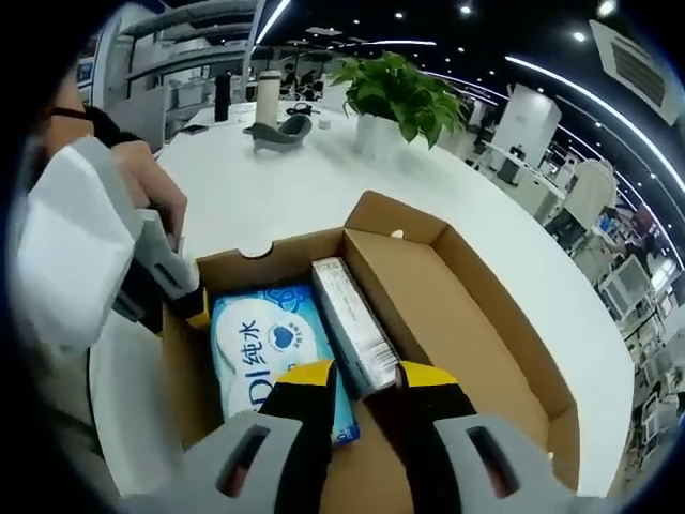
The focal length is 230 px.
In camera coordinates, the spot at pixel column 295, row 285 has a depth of 19 centimeters.
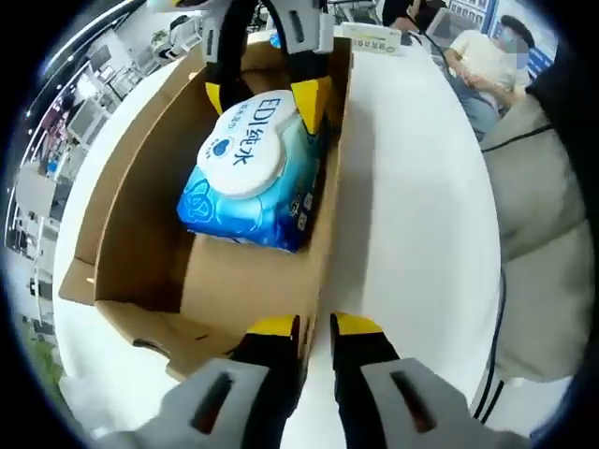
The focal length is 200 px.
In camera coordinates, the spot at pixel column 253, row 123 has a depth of 13 centimeters.
